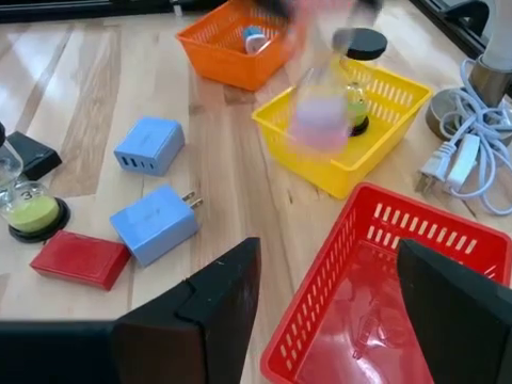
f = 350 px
1. Is the red block at column 81, row 259 narrow enough relative to a 2 cm gripper opening? (yes/no)
No
2. How should the yellow basket at column 397, row 96 be displaced, using the camera's left/right, up/down and forward/back directions, so that it sits where the red block at column 81, row 259 is?
Left by 27.0 cm; down by 15.2 cm; back by 9.9 cm
